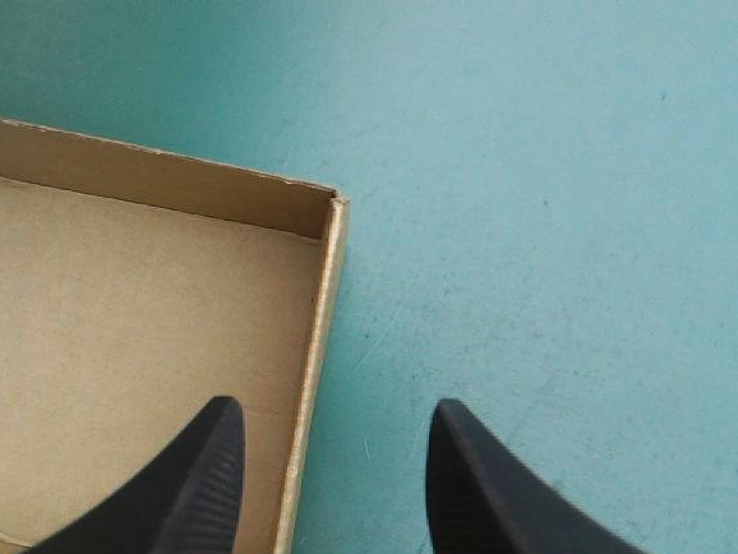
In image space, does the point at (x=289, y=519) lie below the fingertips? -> Yes.
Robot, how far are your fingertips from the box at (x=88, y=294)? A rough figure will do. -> 24 centimetres.
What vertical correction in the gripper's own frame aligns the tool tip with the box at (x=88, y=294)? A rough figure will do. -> 5 centimetres down.
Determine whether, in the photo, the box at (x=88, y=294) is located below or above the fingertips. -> Above.
